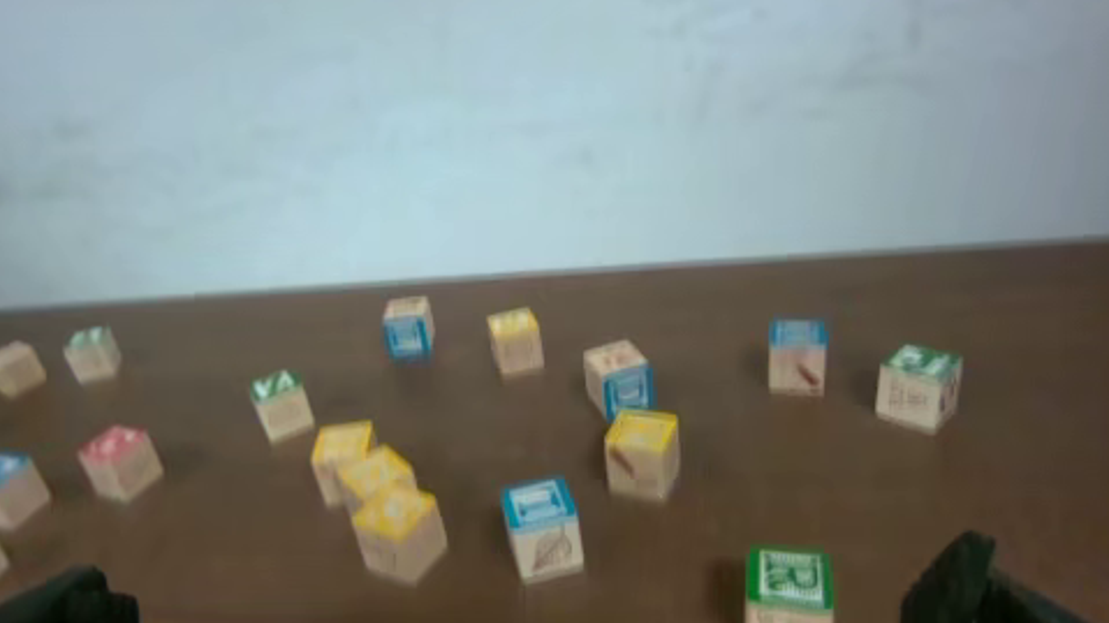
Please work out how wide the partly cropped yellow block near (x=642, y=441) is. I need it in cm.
3.7 cm.

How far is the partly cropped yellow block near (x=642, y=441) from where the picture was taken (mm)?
378 mm.

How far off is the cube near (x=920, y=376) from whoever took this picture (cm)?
39.4 cm.

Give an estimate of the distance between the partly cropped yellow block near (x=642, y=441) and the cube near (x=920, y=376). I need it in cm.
15.4 cm.

